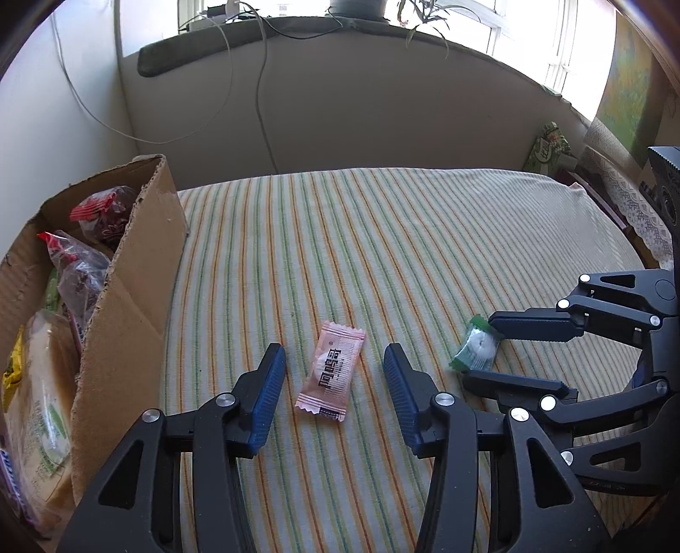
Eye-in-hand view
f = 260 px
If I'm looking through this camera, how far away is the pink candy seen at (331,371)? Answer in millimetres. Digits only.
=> 114
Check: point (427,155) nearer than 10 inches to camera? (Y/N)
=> N.
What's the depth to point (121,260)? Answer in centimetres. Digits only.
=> 7.8
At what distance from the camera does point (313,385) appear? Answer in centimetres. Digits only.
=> 11.0
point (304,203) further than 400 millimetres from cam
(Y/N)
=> N.
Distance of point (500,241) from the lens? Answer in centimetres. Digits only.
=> 18.6
